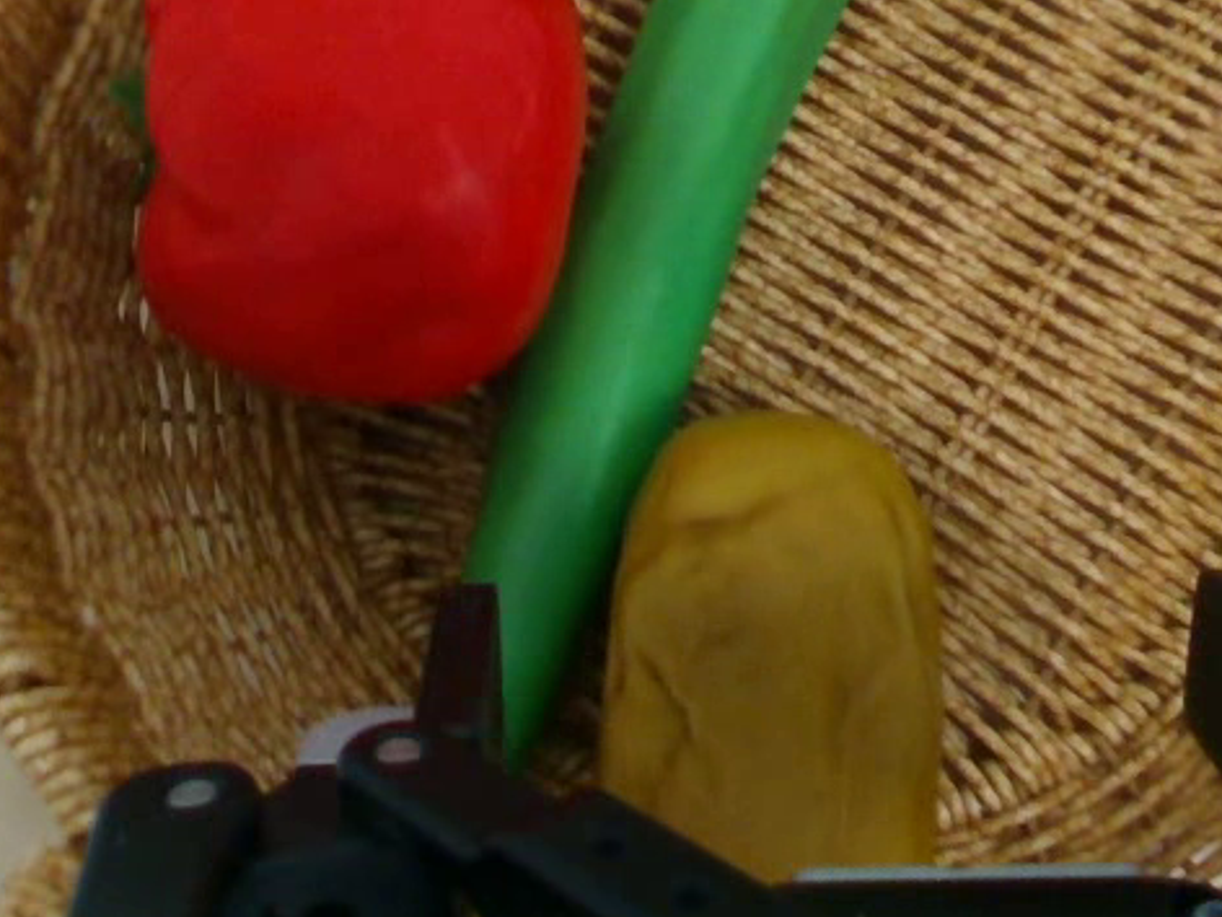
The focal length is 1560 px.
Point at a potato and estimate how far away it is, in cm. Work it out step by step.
Pixel: (770, 635)
Edge pixels: (607, 641), (940, 653)
Span in pixels = √((940 - 607)² + (653 - 641)²) = 333 px
True span ≈ 4.5 cm
Depth = focal length · true span / span in pixels = 1560 · 4.5 / 333 = 21.1 cm
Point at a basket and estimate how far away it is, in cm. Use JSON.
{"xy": [1153, 216], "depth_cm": 27.7}
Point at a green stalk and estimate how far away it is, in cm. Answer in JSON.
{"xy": [666, 244], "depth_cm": 25.2}
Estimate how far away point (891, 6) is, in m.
0.283
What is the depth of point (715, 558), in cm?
21.4
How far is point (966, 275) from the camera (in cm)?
27.6
